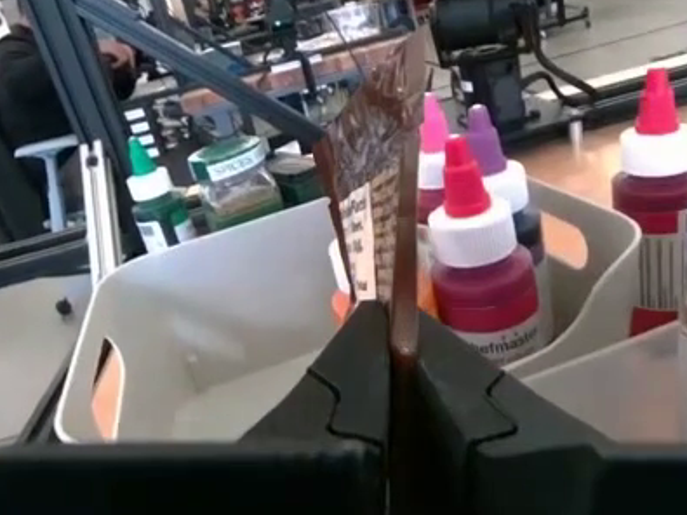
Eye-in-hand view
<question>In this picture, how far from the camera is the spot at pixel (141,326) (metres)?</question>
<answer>That's 0.267 metres.</answer>
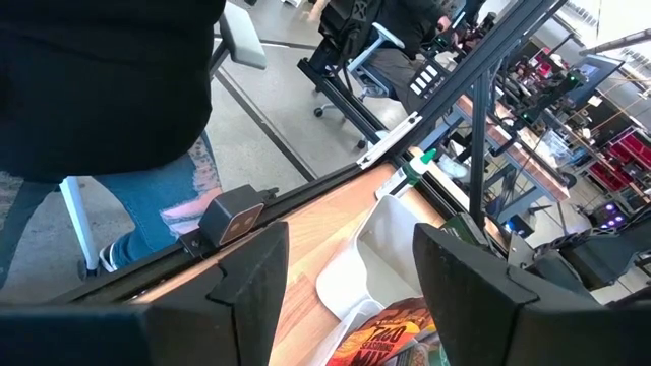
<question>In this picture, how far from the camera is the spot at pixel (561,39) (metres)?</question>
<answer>That's 4.682 metres.</answer>
